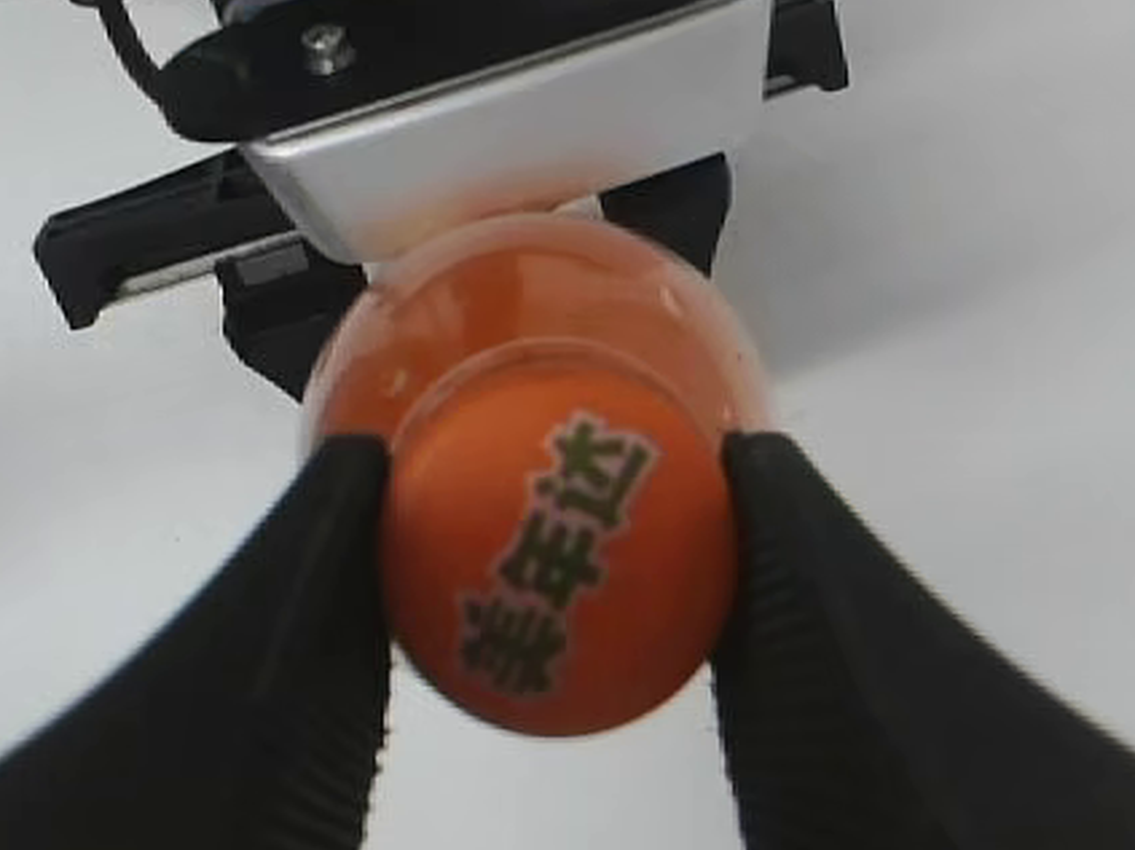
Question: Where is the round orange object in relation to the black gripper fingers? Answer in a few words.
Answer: Between the two fingers

Question: The object at (x=562, y=575) width? Reply in plain English.
Answer: Around 2.9 cm across.

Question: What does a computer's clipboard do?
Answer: It temporarily holds data you have copied or cut so that you can paste it elsewhere.

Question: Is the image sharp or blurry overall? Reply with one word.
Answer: Blurry

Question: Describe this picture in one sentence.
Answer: Two black gripper fingers hold a round orange object with dark Chinese characters on its top, in front of a silver and black device on a pale surface.

